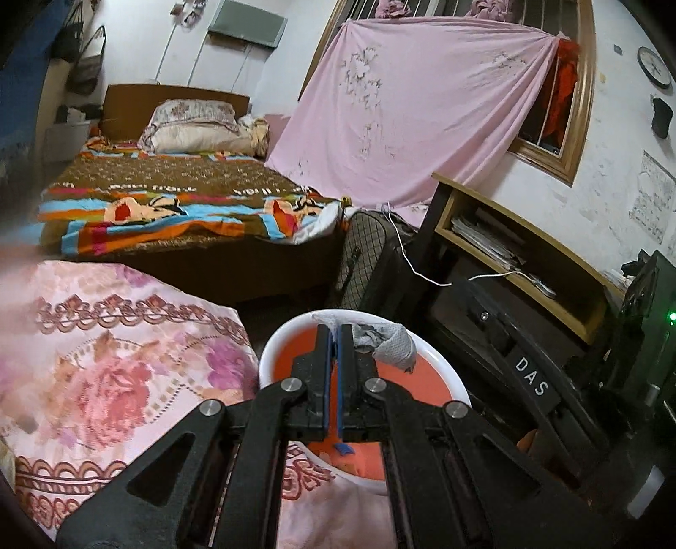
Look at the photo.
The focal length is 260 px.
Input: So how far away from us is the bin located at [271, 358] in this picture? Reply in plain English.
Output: Approximately 26.7 cm.
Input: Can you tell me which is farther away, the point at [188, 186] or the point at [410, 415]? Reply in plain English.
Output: The point at [188, 186] is more distant.
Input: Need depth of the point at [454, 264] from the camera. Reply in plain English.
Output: Somewhere near 92.5 cm.
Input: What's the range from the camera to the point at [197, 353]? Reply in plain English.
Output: The point at [197, 353] sits about 18.8 cm away.
